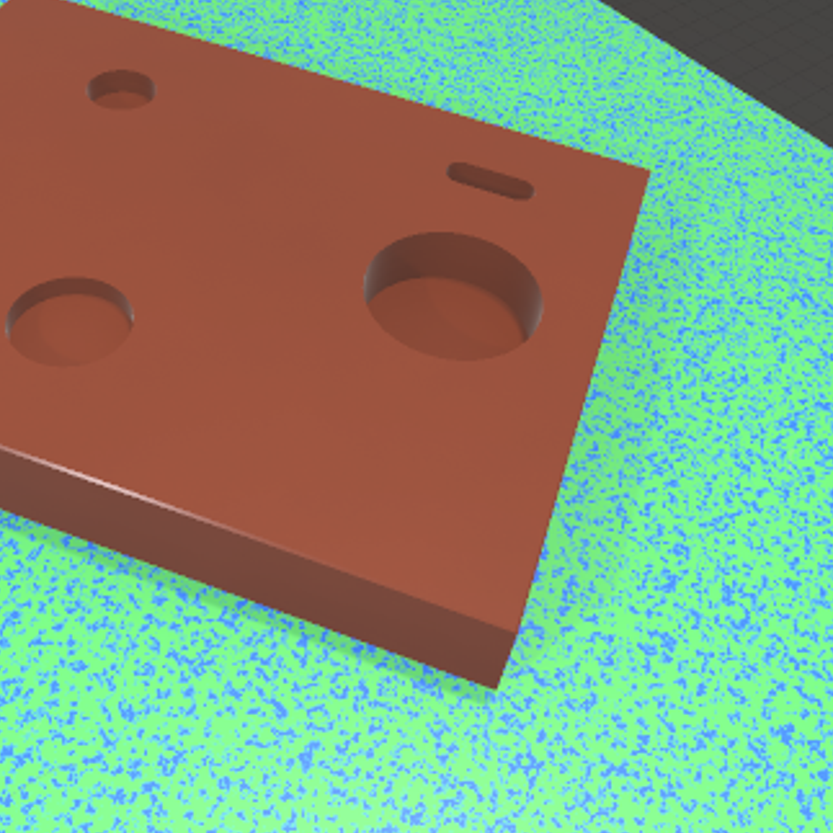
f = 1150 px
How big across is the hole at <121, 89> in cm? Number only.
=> 1.7
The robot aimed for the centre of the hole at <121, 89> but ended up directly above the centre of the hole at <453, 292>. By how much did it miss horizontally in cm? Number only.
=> 10.1
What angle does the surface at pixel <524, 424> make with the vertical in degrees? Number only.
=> 90
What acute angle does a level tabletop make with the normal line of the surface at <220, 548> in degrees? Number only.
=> 0
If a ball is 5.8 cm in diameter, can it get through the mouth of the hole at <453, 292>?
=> No.
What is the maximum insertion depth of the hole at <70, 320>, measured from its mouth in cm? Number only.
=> 0.5
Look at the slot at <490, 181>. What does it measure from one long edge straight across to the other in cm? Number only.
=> 0.8
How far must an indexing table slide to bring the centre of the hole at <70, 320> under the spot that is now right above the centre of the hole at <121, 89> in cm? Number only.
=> 7.8
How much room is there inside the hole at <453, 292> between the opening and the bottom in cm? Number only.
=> 1.4
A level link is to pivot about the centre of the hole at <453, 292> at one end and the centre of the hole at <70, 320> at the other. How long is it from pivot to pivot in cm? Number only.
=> 7.9
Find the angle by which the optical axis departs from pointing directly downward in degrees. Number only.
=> 40
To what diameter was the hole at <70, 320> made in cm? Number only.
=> 2.5
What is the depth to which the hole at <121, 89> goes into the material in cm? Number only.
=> 0.7
